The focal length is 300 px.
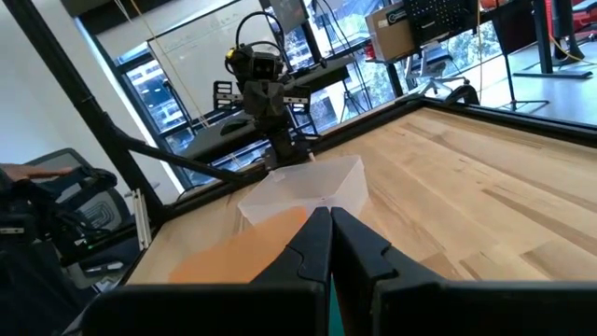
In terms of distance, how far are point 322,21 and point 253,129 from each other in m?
2.79

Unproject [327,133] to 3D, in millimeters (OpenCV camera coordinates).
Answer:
(63, -90, 814)

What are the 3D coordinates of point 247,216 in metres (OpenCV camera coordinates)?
(-0.089, 0.076, 0.475)

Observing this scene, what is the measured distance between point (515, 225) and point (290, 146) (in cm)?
51.8

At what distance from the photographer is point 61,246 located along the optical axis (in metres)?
0.75

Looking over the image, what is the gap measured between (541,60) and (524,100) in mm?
697

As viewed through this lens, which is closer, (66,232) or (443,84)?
(66,232)

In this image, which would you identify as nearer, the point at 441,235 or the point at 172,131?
the point at 441,235

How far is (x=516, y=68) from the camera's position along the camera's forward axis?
3175 mm

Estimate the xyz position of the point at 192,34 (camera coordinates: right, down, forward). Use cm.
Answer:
(-106.6, -127.0, 287.0)

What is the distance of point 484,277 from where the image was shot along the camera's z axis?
272 millimetres

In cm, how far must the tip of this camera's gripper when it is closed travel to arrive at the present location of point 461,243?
26.9

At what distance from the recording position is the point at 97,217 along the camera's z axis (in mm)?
1883

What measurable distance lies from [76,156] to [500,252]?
2218 mm

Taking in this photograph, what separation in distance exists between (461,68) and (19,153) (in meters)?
4.17

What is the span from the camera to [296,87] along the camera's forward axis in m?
0.60

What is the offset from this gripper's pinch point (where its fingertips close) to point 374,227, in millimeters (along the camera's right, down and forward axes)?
(83, 61, 295)

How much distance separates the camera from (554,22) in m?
2.75

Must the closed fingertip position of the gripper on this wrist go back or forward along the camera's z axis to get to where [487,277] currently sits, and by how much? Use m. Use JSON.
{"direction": "forward", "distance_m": 0.161}

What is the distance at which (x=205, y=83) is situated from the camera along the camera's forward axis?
9.809 ft

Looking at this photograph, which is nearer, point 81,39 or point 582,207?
point 582,207

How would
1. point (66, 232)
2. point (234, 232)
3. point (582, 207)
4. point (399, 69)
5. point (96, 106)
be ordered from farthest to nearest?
point (399, 69) → point (66, 232) → point (96, 106) → point (234, 232) → point (582, 207)

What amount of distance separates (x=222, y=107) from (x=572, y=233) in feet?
1.74

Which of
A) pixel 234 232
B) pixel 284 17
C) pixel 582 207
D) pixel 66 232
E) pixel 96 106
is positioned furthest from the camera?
pixel 284 17

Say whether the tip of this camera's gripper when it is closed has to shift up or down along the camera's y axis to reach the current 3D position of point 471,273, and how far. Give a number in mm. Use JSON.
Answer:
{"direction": "down", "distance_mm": 81}

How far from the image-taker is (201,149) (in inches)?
45.39

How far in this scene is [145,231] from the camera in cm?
68.7
